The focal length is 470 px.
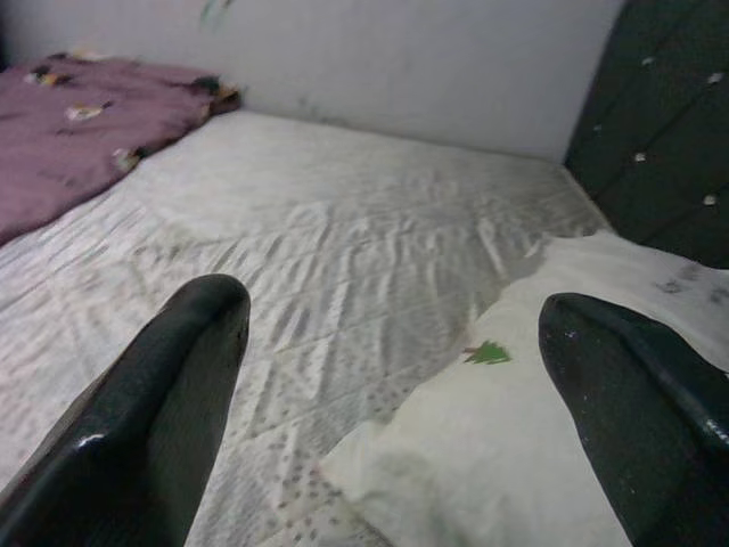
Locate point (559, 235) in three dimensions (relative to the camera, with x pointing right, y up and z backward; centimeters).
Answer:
(42.2, 8.1, -102.7)

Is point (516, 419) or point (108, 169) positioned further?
point (108, 169)

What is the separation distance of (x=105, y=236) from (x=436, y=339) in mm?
568

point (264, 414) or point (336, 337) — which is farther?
point (336, 337)

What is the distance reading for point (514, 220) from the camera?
1.061 meters

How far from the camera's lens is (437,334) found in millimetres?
686

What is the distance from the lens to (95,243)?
2.483ft

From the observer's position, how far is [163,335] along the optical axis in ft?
0.240

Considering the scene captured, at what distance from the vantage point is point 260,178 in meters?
1.064

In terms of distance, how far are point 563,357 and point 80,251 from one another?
0.806 meters

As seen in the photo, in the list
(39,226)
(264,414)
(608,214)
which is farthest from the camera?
(608,214)

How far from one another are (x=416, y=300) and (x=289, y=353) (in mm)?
237

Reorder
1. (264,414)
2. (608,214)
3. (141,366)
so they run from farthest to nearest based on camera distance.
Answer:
1. (608,214)
2. (264,414)
3. (141,366)

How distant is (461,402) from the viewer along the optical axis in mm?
420

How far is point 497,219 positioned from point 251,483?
79.6cm

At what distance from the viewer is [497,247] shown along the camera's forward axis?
94.3 cm

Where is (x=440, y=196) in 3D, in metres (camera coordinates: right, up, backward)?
(0.173, 0.180, -1.119)

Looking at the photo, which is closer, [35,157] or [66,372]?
[66,372]

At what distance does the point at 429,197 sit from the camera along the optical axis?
110.4cm

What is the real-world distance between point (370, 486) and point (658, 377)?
1.300ft

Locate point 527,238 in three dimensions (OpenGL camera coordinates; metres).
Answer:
(0.339, 0.070, -0.991)

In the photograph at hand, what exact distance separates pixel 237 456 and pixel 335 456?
0.099 meters

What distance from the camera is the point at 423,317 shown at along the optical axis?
0.713m
